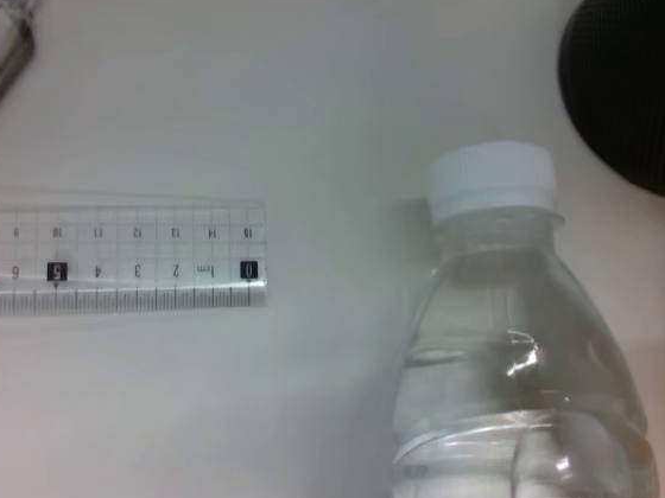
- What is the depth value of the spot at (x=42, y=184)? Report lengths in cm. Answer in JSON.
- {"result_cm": 20.0}
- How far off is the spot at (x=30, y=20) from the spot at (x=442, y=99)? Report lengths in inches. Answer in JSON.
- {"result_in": 4.9}
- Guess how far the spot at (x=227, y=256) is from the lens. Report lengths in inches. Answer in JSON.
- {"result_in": 8.0}
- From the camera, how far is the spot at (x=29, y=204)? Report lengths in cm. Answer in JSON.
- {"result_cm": 19.8}
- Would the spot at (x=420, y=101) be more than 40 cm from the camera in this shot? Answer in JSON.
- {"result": false}
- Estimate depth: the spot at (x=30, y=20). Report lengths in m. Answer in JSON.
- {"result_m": 0.209}
